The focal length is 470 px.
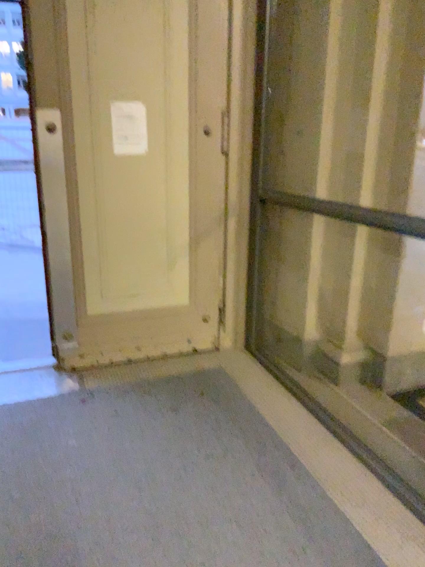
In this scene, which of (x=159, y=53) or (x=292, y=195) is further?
(x=292, y=195)

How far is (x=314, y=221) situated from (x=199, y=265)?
31.9 inches

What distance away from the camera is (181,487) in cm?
209

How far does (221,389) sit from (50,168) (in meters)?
1.68

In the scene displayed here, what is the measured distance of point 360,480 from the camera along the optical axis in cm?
214

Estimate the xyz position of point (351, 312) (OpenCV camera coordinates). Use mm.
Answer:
(870, 217, 2912)

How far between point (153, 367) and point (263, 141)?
65.7 inches

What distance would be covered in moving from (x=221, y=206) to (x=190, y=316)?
78cm

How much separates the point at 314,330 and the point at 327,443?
831 mm

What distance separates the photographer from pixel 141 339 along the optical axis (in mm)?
3160

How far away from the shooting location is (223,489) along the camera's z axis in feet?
6.81

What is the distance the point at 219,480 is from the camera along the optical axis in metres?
2.13

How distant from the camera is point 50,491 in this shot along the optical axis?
2.06 metres

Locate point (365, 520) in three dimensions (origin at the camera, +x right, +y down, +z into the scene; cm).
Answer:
(63, 99, 192)

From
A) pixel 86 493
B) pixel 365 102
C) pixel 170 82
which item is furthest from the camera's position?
pixel 170 82

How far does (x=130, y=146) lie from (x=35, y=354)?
166cm

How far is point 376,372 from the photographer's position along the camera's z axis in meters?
2.87

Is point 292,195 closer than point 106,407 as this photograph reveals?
No

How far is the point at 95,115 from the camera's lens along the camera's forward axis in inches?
108

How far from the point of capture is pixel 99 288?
9.82ft

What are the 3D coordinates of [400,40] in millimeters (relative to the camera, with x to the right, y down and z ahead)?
(1014, -1272, 2520)

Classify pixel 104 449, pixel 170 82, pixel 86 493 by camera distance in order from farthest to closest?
pixel 170 82 → pixel 104 449 → pixel 86 493

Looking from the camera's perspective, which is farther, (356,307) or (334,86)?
(356,307)
